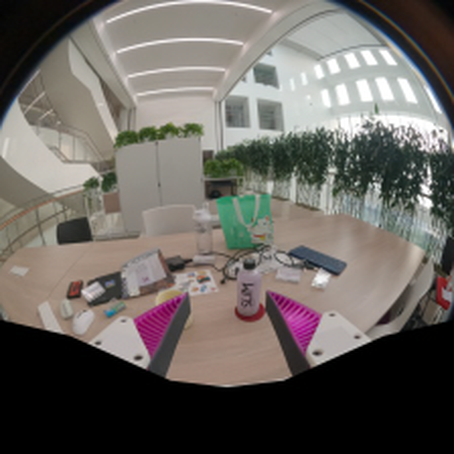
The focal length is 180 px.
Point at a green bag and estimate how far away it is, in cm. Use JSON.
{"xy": [246, 221], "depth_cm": 84.7}
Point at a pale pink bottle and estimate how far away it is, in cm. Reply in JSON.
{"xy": [248, 280], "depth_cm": 43.6}
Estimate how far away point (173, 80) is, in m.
5.149
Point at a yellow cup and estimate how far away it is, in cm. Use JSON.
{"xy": [165, 294], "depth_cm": 45.2}
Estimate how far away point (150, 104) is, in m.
6.149
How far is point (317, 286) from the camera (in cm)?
54.6
